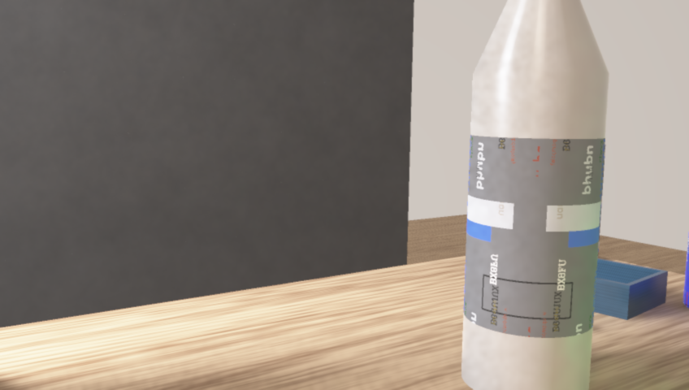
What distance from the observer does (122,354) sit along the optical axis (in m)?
0.438

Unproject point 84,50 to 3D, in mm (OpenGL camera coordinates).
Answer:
(-299, 166, -756)

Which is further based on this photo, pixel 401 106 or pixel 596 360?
pixel 401 106

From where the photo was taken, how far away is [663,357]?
448 millimetres

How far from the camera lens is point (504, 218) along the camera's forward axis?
364 millimetres

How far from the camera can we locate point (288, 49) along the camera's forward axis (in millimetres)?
904

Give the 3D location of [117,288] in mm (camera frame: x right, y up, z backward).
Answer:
(-279, -114, -809)

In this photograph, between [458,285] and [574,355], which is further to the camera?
[458,285]

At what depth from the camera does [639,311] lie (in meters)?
0.540

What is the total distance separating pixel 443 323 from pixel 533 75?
0.231 meters

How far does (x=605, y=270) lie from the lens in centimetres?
61.0

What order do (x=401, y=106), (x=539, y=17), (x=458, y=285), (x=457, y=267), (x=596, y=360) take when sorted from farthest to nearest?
(x=401, y=106)
(x=457, y=267)
(x=458, y=285)
(x=596, y=360)
(x=539, y=17)

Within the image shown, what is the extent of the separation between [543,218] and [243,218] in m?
0.592

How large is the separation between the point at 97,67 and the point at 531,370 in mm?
611

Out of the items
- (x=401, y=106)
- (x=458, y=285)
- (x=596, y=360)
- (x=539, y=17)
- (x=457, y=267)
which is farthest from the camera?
(x=401, y=106)

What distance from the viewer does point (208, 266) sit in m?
0.874

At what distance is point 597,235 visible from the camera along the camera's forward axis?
37.5 centimetres

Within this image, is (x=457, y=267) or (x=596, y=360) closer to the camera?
(x=596, y=360)

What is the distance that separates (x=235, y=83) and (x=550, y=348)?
23.97 inches

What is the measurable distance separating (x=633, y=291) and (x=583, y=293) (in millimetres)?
189

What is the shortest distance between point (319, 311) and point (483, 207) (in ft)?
0.687

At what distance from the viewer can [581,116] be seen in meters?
0.351

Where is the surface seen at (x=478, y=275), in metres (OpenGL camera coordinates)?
(0.078, -0.046, -0.381)
